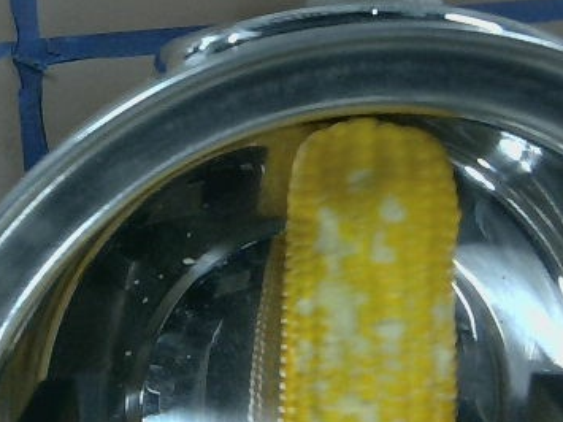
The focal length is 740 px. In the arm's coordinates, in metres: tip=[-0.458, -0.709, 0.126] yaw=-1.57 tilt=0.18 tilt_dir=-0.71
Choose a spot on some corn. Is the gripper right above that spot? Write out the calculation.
Corn: at (368, 302)
Spot straight below the gripper: (248, 306)
Gap right in the image: about 0.029 m
Gap up in the image: about 0.009 m
Image right, in the arm's axes = (cos(yaw), sin(yaw)) = (cos(-1.57), sin(-1.57)) = (0.001, -1.000)
Image up, in the arm's axes = (-sin(yaw), cos(yaw)) = (1.000, 0.001)
Move = gap right * image right + gap up * image up = 0.029 * (0.001, -1.000) + 0.009 * (1.000, 0.001) = (0.009, -0.029) m
Target = tip + move = (-0.458, -0.709) + (0.009, -0.029) = (-0.449, -0.738) m
Distance to move = sqrt(0.009^2 + (-0.029)^2) = 0.030 m
Lined up (within 0.02 m)? 0.030 >= 0.02, so no
